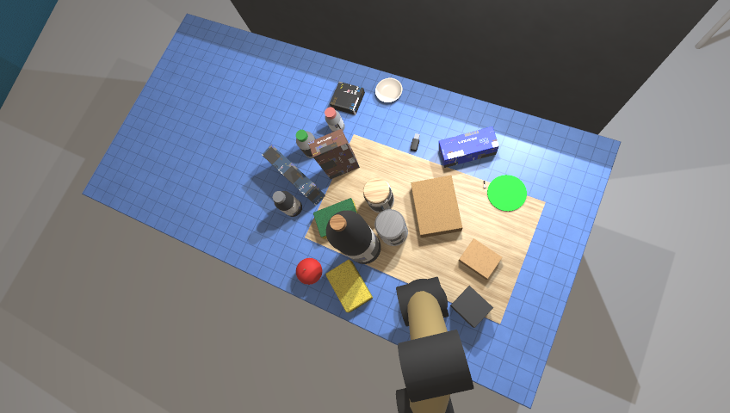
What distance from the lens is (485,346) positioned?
97.1 centimetres

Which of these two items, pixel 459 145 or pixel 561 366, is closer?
pixel 459 145

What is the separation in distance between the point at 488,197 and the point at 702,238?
1.392m

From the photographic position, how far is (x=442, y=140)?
1.058 m

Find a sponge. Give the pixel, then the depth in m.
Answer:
(349, 286), 1.026 m

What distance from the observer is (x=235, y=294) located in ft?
6.856

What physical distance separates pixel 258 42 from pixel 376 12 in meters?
0.391

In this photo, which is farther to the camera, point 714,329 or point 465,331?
point 714,329

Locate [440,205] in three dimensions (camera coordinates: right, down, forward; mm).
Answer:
(192, -3, 1031)

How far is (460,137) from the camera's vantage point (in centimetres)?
105.2

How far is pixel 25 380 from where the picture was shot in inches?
85.28

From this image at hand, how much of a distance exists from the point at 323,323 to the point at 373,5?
1412 mm

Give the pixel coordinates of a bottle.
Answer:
[353,237]

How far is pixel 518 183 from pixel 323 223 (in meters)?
0.521

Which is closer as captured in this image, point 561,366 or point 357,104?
point 357,104

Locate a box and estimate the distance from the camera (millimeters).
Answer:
(334,154), 1010 millimeters

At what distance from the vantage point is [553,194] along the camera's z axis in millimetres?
1034

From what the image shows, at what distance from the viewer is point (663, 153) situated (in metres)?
1.910

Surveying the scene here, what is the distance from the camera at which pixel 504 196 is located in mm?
1048

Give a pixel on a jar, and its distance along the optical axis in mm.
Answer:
(378,194), 1004 mm

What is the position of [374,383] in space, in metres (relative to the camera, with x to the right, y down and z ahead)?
(0.046, 0.814, 1.867)
